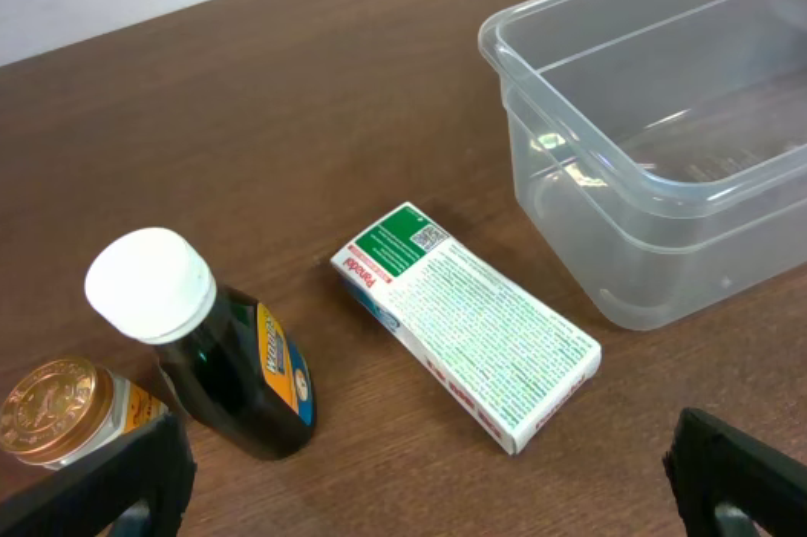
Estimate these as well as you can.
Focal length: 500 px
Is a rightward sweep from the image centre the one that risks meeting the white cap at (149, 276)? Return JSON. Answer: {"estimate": "no"}
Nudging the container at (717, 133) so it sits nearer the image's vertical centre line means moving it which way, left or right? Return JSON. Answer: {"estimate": "left"}
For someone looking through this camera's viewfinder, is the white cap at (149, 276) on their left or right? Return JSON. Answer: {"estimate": "left"}
